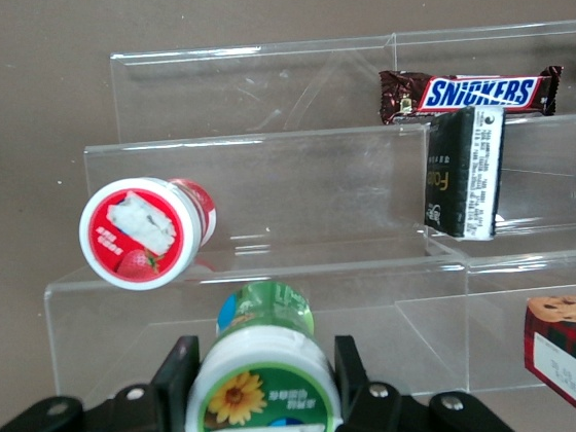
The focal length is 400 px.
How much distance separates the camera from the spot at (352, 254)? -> The spot at (352, 254) appears at a camera distance of 318 mm.
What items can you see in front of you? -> A Snickers bar, a small dark box, a white container with a red strawberry lid, a white-and-green container with a flower label, a red box with a cookie picture, a clear tiered stand and black gripper fingers
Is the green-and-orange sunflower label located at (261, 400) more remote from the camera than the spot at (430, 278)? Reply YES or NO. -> NO.
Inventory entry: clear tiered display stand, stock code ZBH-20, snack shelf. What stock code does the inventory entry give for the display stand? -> The stock code for the display stand is ZBH-20.
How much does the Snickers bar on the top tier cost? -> Can't tell from the photo
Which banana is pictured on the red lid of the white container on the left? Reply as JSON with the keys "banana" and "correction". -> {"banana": null, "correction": "The red lid shows a strawberry, not a banana."}
